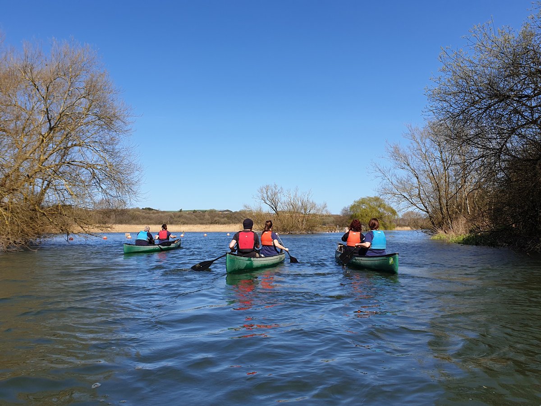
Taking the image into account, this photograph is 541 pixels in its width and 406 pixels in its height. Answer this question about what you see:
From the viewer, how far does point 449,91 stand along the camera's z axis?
45.3ft

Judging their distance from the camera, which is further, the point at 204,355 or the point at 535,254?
the point at 535,254

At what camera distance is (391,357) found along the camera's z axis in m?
4.69

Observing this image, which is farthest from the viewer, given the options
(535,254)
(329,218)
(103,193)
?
(329,218)

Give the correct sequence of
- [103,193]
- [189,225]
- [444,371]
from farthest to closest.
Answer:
1. [189,225]
2. [103,193]
3. [444,371]

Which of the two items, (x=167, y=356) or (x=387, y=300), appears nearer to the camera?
(x=167, y=356)

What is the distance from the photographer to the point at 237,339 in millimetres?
5469

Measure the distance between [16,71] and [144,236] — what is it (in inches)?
369

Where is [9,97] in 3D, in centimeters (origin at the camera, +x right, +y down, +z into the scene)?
(-1145, -463, 1778)

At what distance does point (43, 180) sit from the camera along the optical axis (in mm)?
18656

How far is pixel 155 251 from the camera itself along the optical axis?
2022 cm

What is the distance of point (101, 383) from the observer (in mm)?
3922

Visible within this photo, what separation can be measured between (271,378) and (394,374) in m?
1.25

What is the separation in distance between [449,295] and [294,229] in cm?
3723

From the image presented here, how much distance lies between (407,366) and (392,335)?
4.25ft

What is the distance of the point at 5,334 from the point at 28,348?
907mm

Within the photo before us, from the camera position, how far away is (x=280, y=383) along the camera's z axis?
3.95m

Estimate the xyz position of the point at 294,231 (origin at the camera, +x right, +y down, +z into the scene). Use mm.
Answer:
(2670, 3179, 45781)

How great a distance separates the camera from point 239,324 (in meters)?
6.36

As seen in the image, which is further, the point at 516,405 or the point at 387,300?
the point at 387,300

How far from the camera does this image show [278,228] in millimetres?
45750

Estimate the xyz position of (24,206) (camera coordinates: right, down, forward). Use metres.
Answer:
(-10.61, 0.15, 17.48)

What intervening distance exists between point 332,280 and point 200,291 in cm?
368
